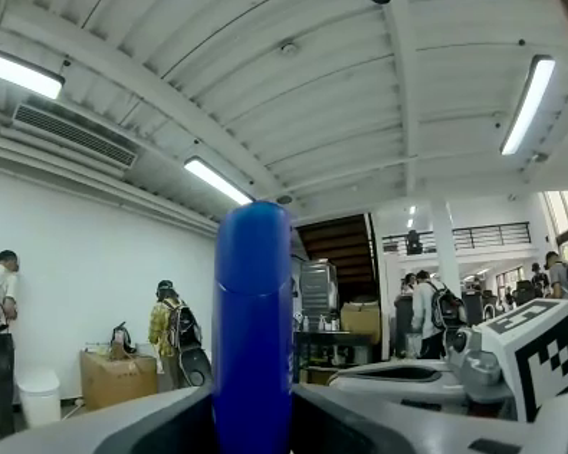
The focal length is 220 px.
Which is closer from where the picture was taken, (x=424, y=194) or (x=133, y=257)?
(x=133, y=257)

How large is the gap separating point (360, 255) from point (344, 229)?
713mm

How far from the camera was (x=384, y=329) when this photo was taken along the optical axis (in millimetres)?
2789

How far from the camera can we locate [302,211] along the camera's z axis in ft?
12.20

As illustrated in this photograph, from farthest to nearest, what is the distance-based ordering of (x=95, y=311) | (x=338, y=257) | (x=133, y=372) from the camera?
(x=338, y=257)
(x=95, y=311)
(x=133, y=372)

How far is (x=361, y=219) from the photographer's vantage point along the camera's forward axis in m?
3.88

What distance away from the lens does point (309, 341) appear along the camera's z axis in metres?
2.60

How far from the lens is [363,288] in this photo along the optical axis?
4.53 meters

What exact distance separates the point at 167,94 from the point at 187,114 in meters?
0.24

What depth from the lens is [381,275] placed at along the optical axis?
3.13 m

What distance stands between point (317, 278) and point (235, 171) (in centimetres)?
208.1

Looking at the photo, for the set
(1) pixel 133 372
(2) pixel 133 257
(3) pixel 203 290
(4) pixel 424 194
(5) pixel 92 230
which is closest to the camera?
(1) pixel 133 372

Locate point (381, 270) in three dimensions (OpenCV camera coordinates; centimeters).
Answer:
(148.4, 60.7, 315.6)

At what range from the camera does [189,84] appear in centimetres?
158.3

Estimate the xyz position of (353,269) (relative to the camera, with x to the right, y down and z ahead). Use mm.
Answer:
(1472, 852, 4507)

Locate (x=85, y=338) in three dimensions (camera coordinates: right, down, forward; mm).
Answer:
(-2177, 1121, 1565)

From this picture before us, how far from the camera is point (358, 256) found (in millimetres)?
4344

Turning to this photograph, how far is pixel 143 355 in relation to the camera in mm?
1737

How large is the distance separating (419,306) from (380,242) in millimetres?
1491

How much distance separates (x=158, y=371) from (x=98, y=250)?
1612mm

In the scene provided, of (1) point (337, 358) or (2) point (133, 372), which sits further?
(1) point (337, 358)

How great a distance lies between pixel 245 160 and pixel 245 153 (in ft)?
0.26
